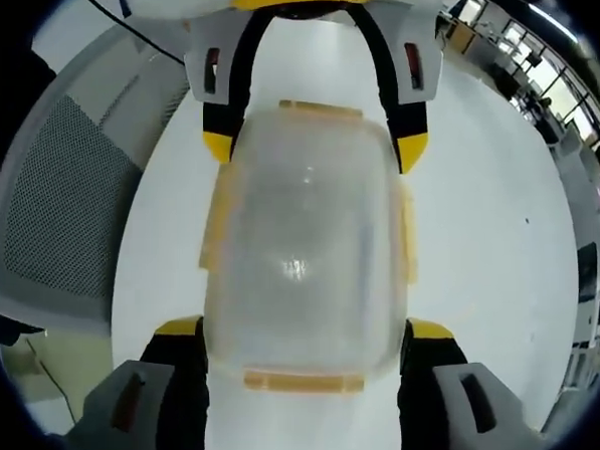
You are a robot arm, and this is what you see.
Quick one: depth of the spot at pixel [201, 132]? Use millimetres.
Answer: That's 214 millimetres.
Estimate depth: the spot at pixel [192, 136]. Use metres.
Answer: Somewhere near 0.212 metres.
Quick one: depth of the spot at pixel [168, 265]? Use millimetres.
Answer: Its depth is about 168 millimetres.
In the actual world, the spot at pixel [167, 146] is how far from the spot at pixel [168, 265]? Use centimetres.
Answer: I get 14.3 centimetres.
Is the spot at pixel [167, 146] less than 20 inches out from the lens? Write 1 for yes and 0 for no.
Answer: 1
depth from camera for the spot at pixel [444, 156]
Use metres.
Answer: Depth: 0.228 metres.
